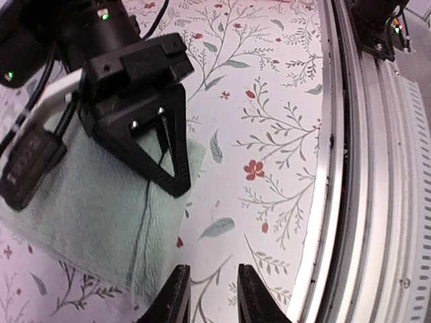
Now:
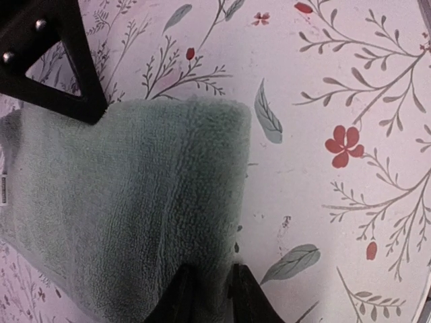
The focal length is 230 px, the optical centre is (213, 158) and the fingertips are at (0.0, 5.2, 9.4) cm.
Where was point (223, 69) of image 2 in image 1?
[197, 118]
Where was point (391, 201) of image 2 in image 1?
[277, 202]
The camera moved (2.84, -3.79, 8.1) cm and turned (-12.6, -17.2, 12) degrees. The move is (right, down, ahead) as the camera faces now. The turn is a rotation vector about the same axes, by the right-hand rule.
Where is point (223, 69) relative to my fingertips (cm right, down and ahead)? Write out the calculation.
Same point in image 1: (197, 118)
Lens distortion: small
Without the rotation = (197, 118) rotated by (12.6, 17.2, -12) degrees = (254, 59)
Parallax in x = 254 − 223 = 31 px
Pixels from centre = 254 − 213 = 41 px
Depth = (focal length × move right − pixels from centre × move ahead) / parallax = (230 × 2.84 − 41 × 8.1) / 31 = (653.2 − 332.1) / 31 = 321.1 / 31 = 10.4 cm
Right of the camera ≈ 0.5 cm
Down from the camera ≈ -4.2 cm
Offset = (right, down, depth) − fingertips = (0.5, -4.2, 10.4) − (0.0, 5.2, 9.4) = (0.5, -9.4, 1.0) cm
Would the fingertips close on that exact spot? no
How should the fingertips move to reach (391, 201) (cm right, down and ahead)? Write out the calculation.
Same point in image 1: (277, 202)
Lens distortion: too large to triangulate
Estimated depth ≈ 7.9 cm
Right of the camera ≈ 7.8 cm
Down from the camera ≈ 1.9 cm
Offset = (right, down, depth) − fingertips = (7.8, 1.9, 7.9) − (0.0, 5.2, 9.4) = (7.8, -3.3, -1.5) cm
Would the fingertips close on that exact spot? no
